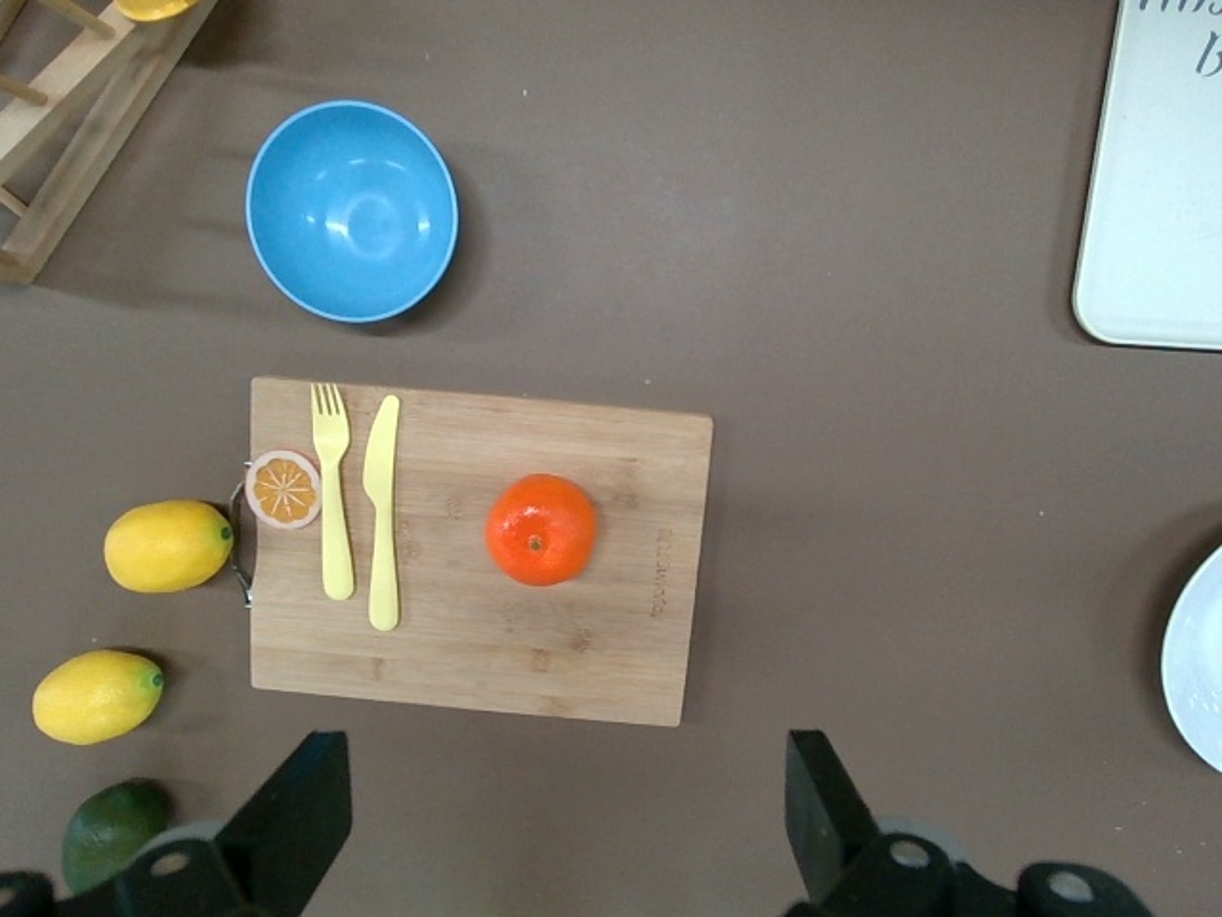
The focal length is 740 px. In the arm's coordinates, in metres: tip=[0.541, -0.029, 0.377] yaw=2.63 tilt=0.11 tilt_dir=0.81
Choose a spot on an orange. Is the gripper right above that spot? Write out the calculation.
Orange: pixel (541, 530)
Spot straight below the gripper: (616, 452)
Offset right in the image ~ -0.048 m
Offset up in the image ~ -0.039 m
Image right, in the arm's axes = (cos(yaw), sin(yaw)) = (cos(2.63), sin(2.63)) = (-0.872, 0.490)
Image up, in the arm's axes = (-sin(yaw), cos(yaw)) = (-0.490, -0.872)
Move = offset right * image right + offset up * image up = -0.048 * (-0.872, 0.490) + (-0.039) * (-0.490, -0.872) = (0.061, 0.010) m
New position = tip + move = (0.541, -0.029) + (0.061, 0.010) = (0.602, -0.019) m
Distance to move = sqrt(0.061**2 + 0.010**2) = 0.062 m
Lined up (within 0.02 m)? 0.062 >= 0.02, so no
